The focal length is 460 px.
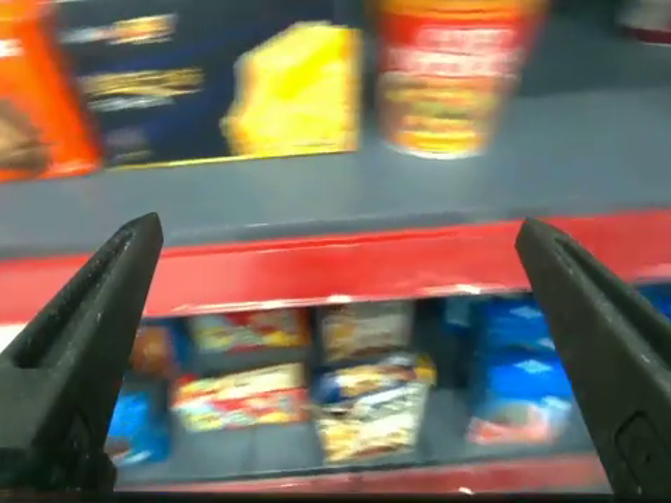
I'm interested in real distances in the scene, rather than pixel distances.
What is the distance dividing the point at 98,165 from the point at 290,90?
5.51 inches

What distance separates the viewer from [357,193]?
28.0 centimetres

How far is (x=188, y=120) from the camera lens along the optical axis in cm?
27.7

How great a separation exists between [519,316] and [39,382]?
0.565 meters

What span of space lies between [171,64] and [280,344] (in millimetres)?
488

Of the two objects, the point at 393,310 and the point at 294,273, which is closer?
the point at 294,273

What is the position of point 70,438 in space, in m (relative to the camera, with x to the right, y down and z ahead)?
(-0.044, 0.031, 0.071)

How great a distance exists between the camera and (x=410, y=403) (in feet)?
1.634

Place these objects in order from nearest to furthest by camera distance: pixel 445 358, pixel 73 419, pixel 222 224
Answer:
pixel 73 419, pixel 222 224, pixel 445 358

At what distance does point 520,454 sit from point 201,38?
592 mm

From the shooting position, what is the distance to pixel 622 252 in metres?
0.277

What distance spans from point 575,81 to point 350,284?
26.1 cm

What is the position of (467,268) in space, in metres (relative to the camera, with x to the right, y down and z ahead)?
(0.076, 0.010, 0.271)

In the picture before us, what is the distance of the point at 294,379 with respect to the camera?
1.806ft

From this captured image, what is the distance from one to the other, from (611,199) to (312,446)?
1.502ft

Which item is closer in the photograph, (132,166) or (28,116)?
(28,116)

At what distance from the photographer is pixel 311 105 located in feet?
0.919

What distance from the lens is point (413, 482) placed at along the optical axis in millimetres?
573

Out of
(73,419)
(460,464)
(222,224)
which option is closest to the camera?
(73,419)

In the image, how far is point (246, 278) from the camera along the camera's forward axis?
0.261 m

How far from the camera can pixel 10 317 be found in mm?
266

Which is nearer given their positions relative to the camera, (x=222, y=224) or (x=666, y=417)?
(x=666, y=417)

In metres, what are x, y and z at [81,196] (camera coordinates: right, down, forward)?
(-0.164, -0.036, 0.283)
